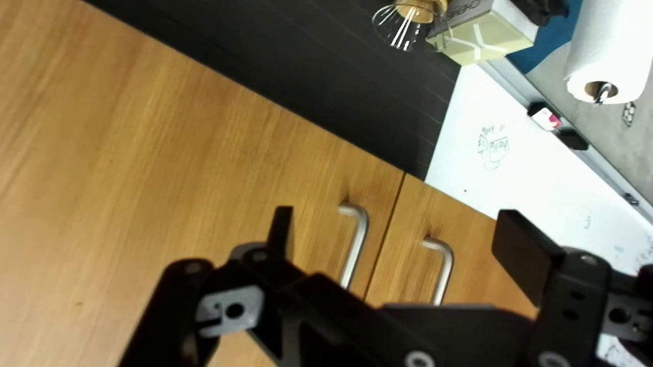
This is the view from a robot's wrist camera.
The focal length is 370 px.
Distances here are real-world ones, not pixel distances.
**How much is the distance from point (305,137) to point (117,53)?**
0.130 m

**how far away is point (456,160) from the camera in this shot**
1.164 m

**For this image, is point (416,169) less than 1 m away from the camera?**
yes

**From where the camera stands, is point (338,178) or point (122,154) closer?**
point (122,154)

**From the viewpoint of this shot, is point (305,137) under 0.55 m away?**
yes

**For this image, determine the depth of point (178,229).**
0.236 m

